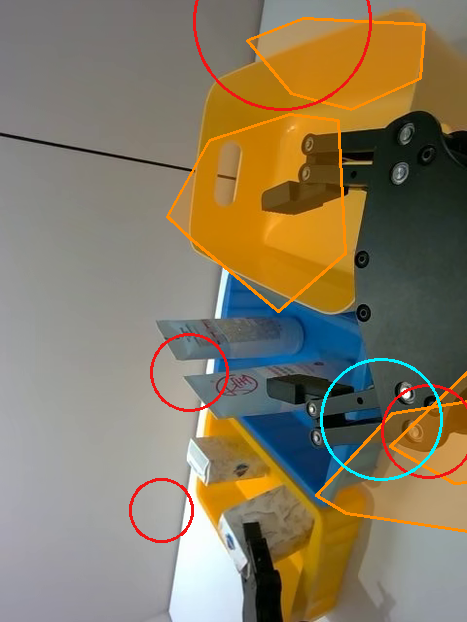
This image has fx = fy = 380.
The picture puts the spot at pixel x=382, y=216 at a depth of 11.4 cm.
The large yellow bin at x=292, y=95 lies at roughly 37.4 cm from the camera.
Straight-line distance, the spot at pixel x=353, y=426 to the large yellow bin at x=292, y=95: 34.5 cm.
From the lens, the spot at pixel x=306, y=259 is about 43.8 cm away.
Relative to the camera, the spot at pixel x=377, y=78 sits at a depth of 28.9 cm.
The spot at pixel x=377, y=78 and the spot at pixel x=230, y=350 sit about 27.2 cm from each other.
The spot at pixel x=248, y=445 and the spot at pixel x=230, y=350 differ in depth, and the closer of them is the spot at pixel x=230, y=350.
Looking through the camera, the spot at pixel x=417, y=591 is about 34.1 cm away.
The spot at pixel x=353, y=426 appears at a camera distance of 14.2 cm.
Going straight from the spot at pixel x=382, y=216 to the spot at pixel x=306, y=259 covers 32.8 cm.
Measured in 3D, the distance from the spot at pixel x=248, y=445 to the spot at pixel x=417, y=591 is 24.6 cm.
